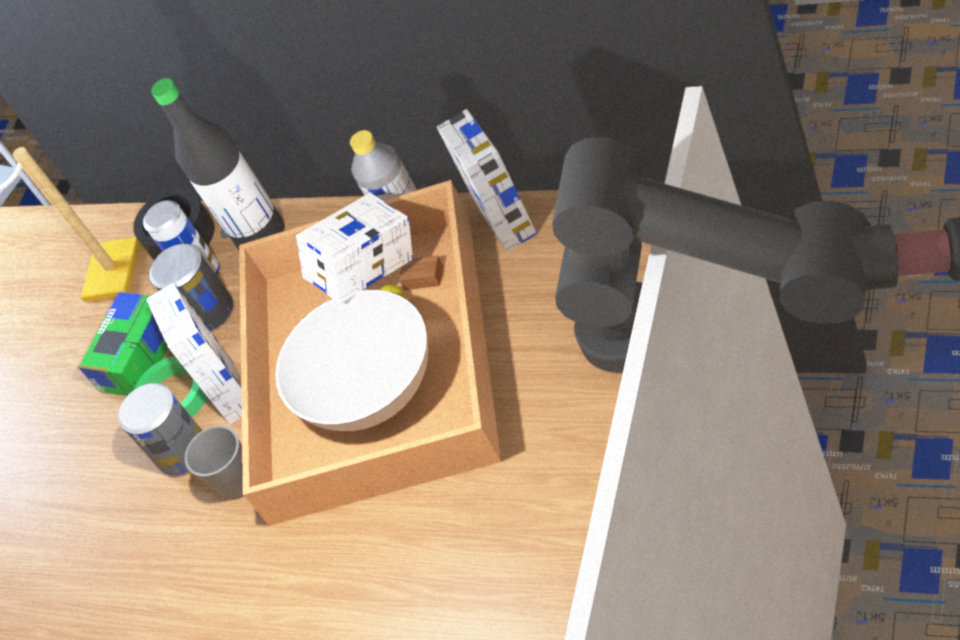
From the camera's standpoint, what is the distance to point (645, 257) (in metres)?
2.209

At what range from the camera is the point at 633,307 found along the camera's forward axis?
2.069 metres

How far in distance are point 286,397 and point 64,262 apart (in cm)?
55.9

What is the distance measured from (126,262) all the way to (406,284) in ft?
1.482

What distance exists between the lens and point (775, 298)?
2951mm

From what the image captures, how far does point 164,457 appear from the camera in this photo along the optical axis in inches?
86.86

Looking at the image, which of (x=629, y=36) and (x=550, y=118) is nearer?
(x=629, y=36)

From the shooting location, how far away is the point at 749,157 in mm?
2666

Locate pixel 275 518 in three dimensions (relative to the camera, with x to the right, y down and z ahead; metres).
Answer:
(-0.249, 0.241, 2.140)

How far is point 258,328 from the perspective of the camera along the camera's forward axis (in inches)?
90.64

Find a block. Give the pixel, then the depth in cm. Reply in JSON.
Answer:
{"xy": [421, 273], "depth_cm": 228.1}

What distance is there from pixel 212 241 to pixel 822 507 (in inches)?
40.52

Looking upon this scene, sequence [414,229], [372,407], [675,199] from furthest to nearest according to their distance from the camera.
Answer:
[414,229]
[372,407]
[675,199]

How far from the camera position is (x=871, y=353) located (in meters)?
3.094

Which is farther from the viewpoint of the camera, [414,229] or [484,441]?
[414,229]

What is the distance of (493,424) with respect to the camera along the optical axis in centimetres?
211.3

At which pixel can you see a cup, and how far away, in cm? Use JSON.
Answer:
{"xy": [217, 460], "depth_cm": 220.3}

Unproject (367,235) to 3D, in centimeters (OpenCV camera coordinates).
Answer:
(-14.1, -10.6, 220.1)

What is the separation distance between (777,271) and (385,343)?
23.01 inches
